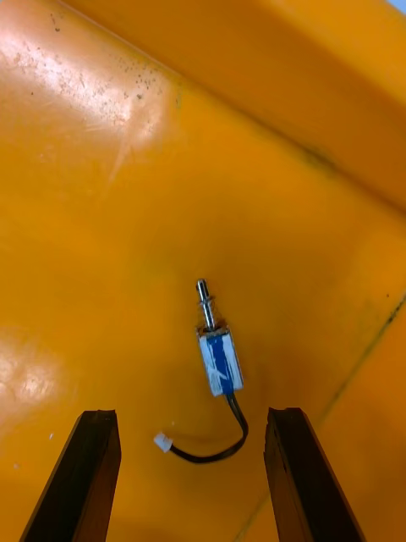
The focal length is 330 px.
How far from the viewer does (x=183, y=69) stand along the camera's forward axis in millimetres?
132

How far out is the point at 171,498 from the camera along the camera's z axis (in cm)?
18.4

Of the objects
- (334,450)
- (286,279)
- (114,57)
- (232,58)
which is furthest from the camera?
(334,450)

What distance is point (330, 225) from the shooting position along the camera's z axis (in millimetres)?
157

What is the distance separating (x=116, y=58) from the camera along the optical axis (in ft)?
0.44

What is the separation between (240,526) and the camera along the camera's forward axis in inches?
7.59

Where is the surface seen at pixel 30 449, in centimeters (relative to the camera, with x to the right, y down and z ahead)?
(-8.4, 9.6, 16.9)

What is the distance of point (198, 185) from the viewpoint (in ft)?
0.48

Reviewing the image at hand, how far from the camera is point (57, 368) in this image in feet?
0.53

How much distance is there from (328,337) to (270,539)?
0.13m

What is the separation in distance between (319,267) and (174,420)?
0.11 m

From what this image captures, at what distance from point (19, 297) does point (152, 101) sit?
0.10 meters

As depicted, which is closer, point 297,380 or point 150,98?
point 150,98

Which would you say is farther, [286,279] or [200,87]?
[286,279]

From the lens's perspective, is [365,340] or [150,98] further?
[365,340]

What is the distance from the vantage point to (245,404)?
17.4 centimetres

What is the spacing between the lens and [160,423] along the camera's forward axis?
0.564 feet

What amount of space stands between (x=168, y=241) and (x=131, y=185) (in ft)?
0.10

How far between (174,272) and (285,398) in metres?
0.09

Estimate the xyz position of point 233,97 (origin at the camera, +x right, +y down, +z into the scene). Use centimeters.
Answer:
(1.5, -6.7, 13.4)

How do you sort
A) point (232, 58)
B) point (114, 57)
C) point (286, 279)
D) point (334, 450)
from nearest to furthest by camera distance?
1. point (232, 58)
2. point (114, 57)
3. point (286, 279)
4. point (334, 450)

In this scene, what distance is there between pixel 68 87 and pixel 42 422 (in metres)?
0.16

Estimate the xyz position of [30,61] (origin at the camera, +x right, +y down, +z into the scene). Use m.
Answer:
(-0.065, -0.080, 0.130)
